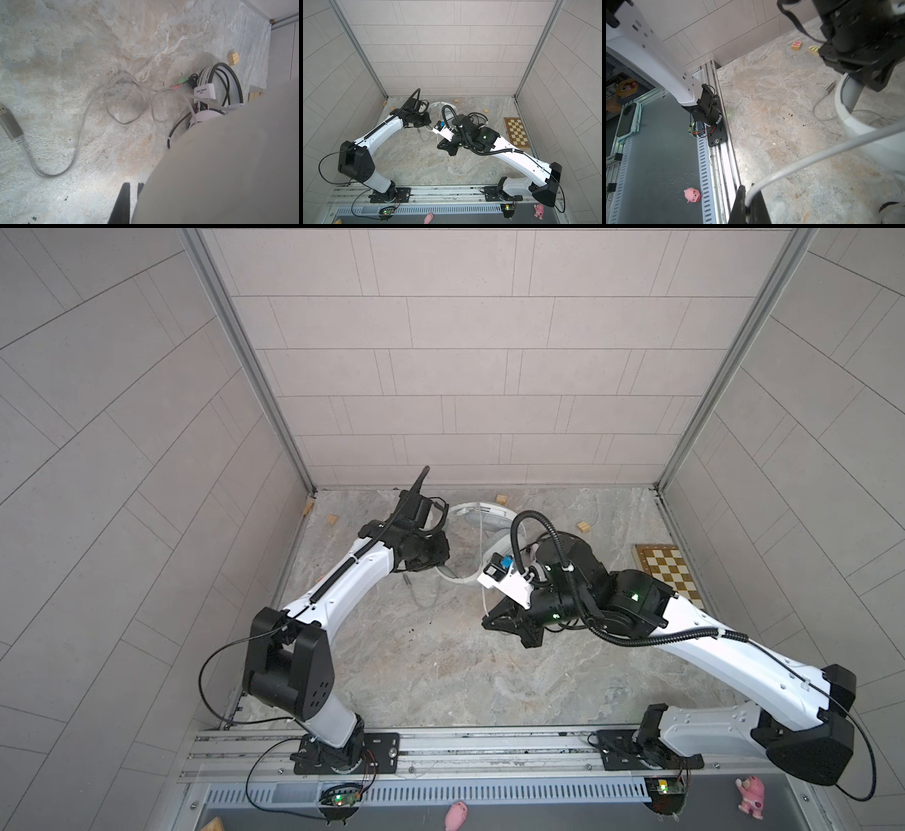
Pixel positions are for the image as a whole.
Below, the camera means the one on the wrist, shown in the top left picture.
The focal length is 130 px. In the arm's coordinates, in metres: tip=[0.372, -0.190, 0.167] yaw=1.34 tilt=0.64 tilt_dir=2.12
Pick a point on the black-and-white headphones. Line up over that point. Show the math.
Black-and-white headphones: pixel (205, 90)
Where the gripper would land: (89, 141)
Error right in the image ~ 0.241 m
Error up in the image ~ 0.090 m
Image right, in the arm's axes = (cos(yaw), sin(yaw)) = (cos(1.34), sin(1.34)) = (0.229, 0.973)
Image up, in the arm's axes = (-sin(yaw), cos(yaw)) = (-0.973, 0.229)
Move = error right * image right + error up * image up = 0.241 * (0.229, 0.973) + 0.090 * (-0.973, 0.229) = (-0.032, 0.255) m
Goal = tip + move = (0.372, -0.190) + (-0.032, 0.255) = (0.340, 0.065) m
Distance to move = sqrt((-0.032)**2 + 0.255**2) = 0.257 m
Already lined up (within 0.02 m)? 0.257 >= 0.02, so no
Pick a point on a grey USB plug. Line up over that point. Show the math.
Grey USB plug: pixel (7, 122)
Where the gripper would land: (89, 141)
Error right in the image ~ -0.107 m
Error up in the image ~ 0.037 m
Image right, in the arm's axes = (cos(yaw), sin(yaw)) = (cos(1.34), sin(1.34)) = (0.229, 0.973)
Image up, in the arm's axes = (-sin(yaw), cos(yaw)) = (-0.973, 0.229)
Move = error right * image right + error up * image up = -0.107 * (0.229, 0.973) + 0.037 * (-0.973, 0.229) = (-0.061, -0.096) m
Goal = tip + move = (0.372, -0.190) + (-0.061, -0.096) = (0.311, -0.286) m
Distance to move = sqrt((-0.061)**2 + (-0.096)**2) = 0.114 m
Already lined up (within 0.02 m)? 0.114 >= 0.02, so no
